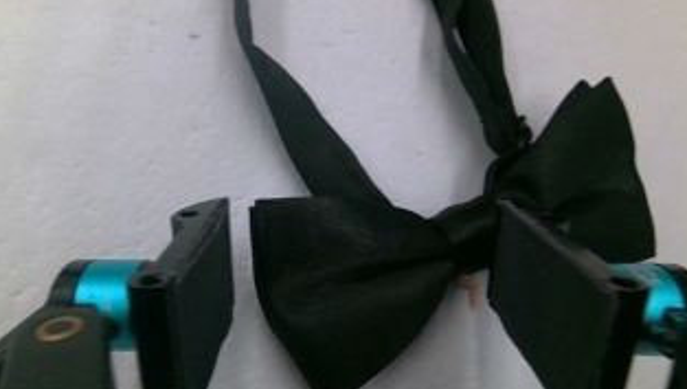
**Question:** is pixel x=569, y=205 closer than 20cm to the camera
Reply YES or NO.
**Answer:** YES

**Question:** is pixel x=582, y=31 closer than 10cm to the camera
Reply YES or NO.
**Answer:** NO

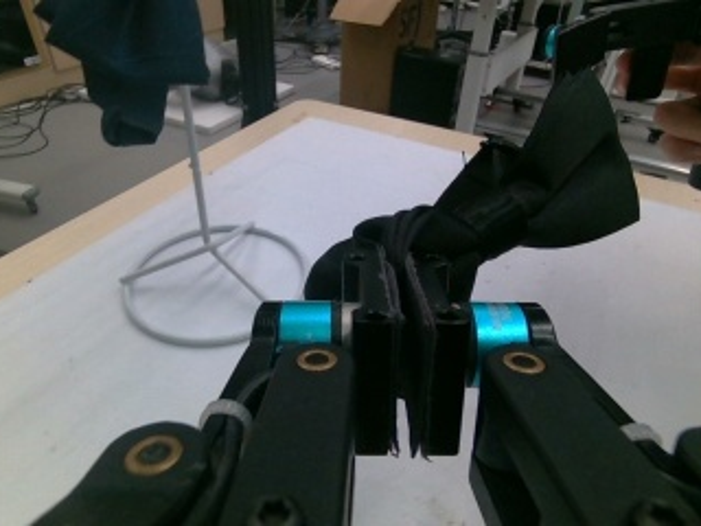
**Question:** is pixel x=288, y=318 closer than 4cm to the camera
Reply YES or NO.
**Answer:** NO

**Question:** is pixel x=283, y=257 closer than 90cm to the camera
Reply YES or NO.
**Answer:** YES

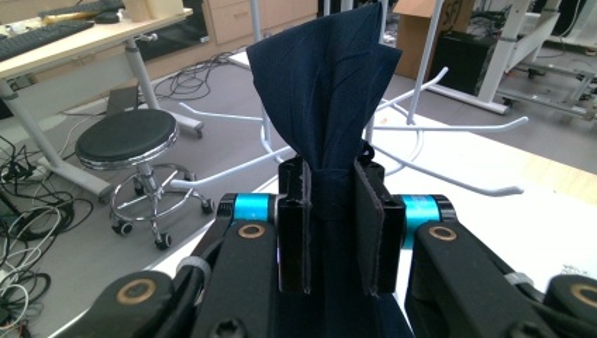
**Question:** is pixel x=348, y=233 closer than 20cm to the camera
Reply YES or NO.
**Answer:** YES

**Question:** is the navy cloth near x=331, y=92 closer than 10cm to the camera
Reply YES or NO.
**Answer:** YES

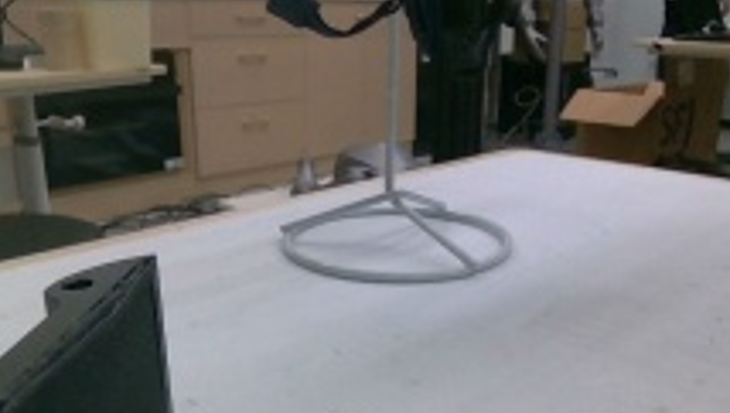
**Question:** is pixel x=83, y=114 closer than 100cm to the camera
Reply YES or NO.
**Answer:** NO

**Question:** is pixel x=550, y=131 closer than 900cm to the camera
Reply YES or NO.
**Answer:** YES

